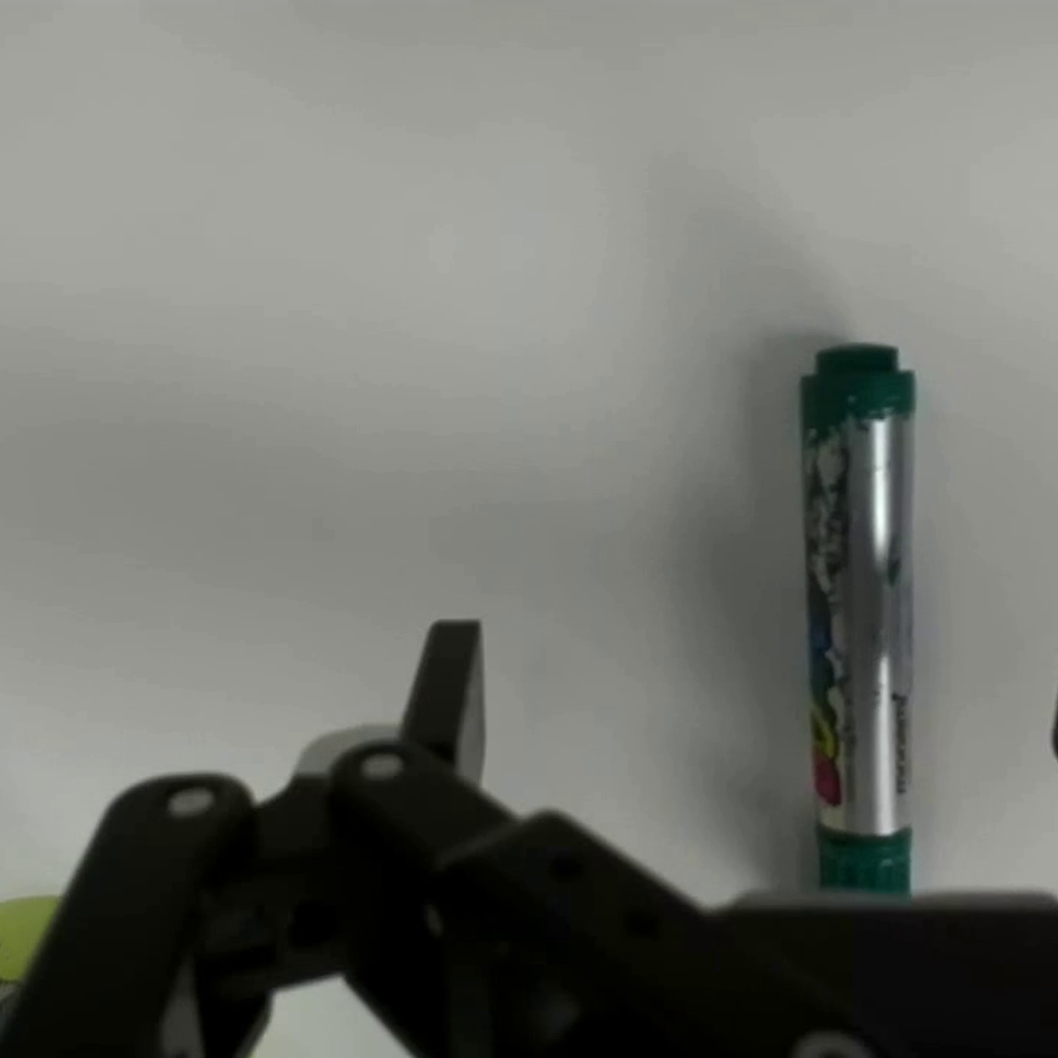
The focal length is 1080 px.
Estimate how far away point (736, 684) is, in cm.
21.0
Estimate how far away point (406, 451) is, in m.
0.21
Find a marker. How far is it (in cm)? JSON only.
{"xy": [863, 619], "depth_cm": 18.9}
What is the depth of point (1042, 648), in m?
0.20
